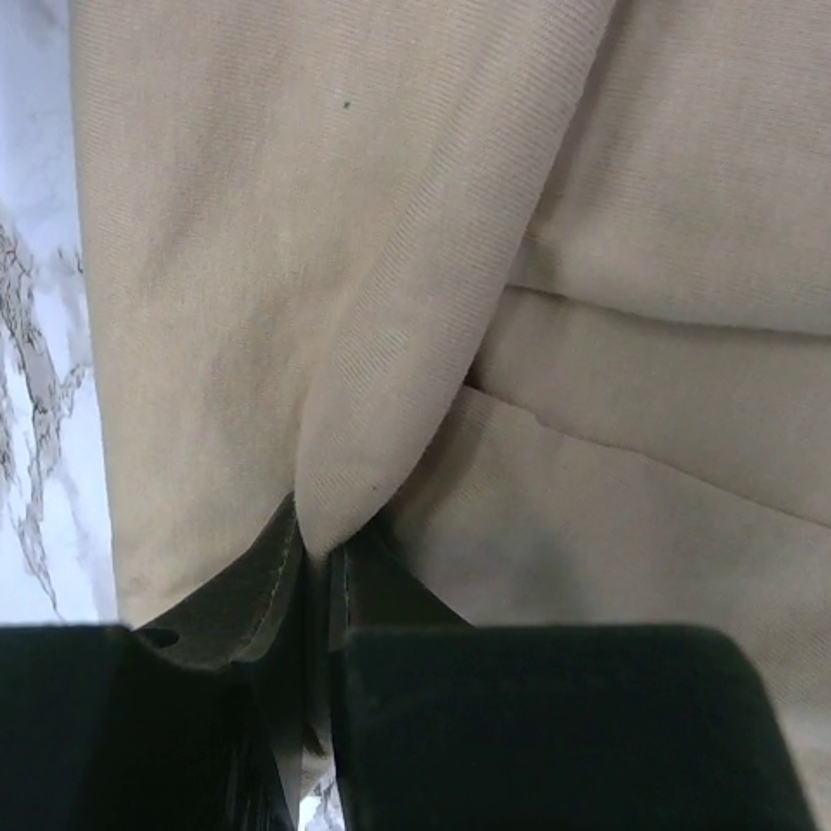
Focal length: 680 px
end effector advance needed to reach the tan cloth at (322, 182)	3.5 cm.
